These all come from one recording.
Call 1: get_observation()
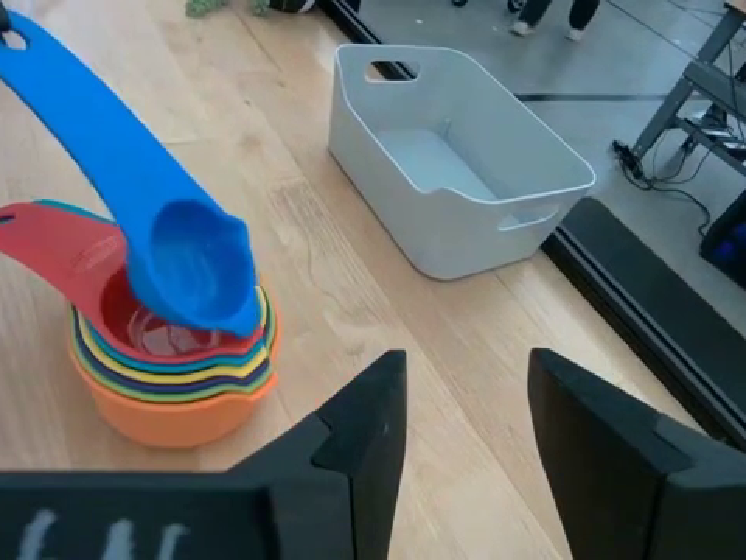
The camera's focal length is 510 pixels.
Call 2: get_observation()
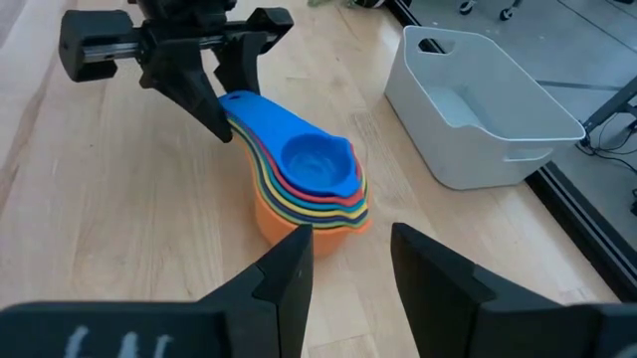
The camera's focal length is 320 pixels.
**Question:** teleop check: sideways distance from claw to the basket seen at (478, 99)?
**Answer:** Should be 0.201 metres to the right.

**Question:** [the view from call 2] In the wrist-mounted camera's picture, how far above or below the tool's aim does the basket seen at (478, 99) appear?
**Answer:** Target offset 0.007 metres up.

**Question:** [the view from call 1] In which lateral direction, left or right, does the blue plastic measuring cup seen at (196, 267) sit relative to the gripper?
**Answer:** Looks like left.

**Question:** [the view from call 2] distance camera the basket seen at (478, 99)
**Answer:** 0.429 metres.

